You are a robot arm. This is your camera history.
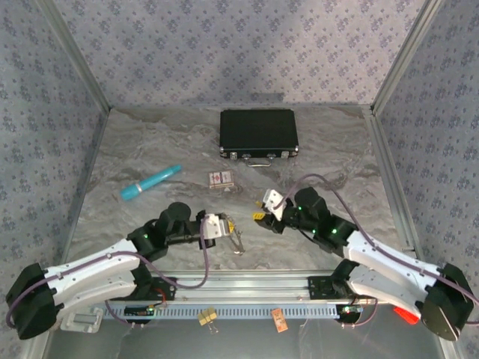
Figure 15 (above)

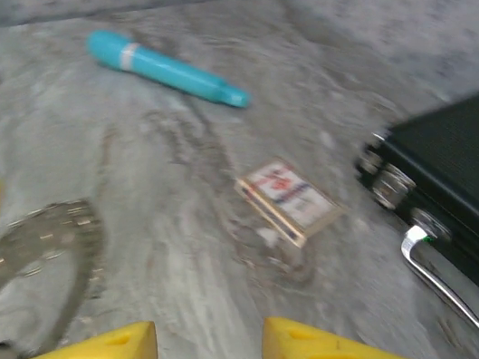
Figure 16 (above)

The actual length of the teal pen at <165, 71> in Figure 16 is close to 24 cm.
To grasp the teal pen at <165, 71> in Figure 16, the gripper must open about 3 cm.
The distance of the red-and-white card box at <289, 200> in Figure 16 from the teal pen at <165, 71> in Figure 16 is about 25 cm.
